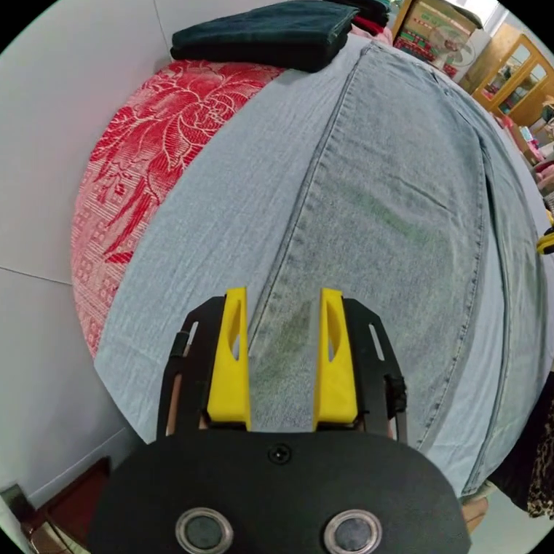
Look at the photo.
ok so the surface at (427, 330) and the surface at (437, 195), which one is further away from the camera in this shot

The surface at (437, 195).

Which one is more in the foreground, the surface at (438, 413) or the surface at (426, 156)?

The surface at (438, 413).

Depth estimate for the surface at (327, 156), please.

Approx. 0.236 m.

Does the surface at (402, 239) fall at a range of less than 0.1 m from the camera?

No.

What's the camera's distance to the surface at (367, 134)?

Approx. 0.251 m.

